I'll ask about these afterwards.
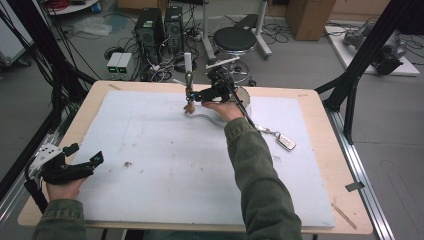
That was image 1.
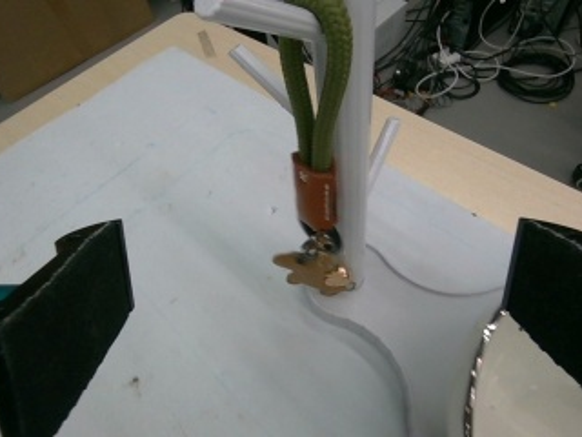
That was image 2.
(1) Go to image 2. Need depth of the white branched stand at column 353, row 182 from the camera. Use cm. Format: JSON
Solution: {"estimate_cm": 16.7}
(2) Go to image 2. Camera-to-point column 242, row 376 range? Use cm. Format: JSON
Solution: {"estimate_cm": 24.7}
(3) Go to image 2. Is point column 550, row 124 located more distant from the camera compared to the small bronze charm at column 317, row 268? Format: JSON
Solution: {"estimate": true}
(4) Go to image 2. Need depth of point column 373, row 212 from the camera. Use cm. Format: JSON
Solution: {"estimate_cm": 30.5}
